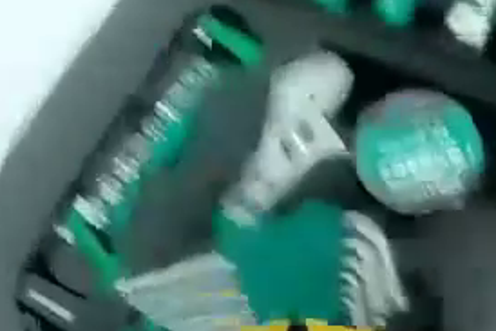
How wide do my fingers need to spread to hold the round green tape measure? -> 0.057 m
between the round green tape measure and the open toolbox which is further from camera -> The open toolbox
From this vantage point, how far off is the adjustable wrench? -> 0.182 m
